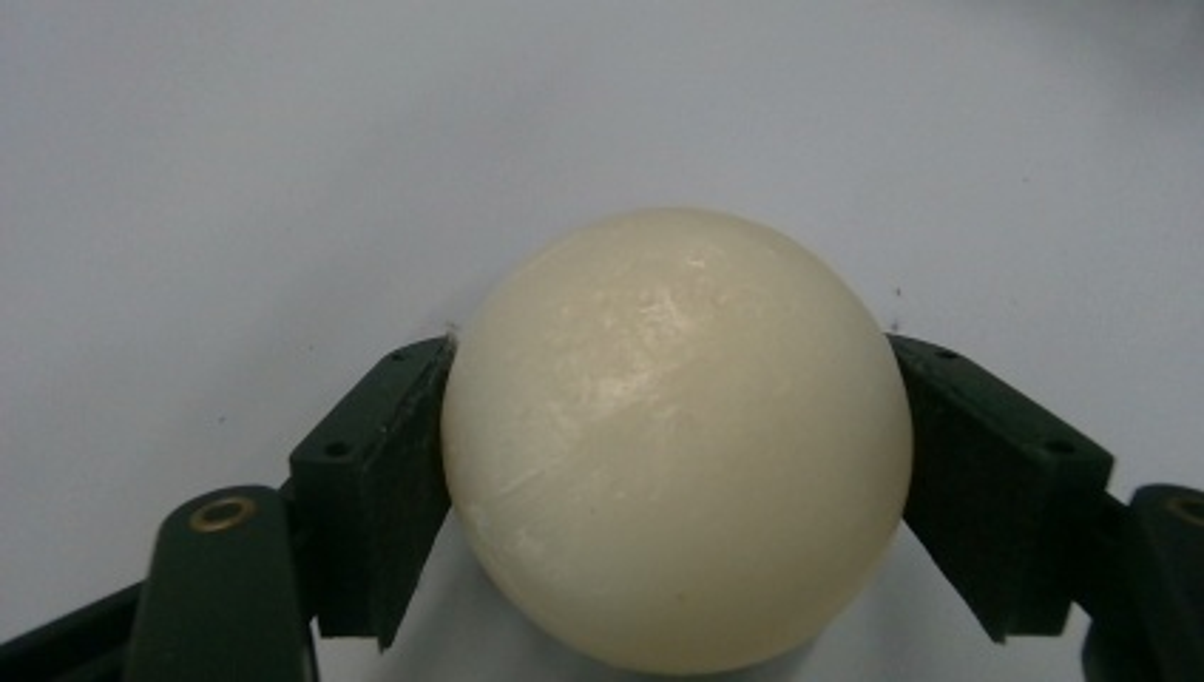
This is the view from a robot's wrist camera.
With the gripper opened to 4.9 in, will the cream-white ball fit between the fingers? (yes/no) yes
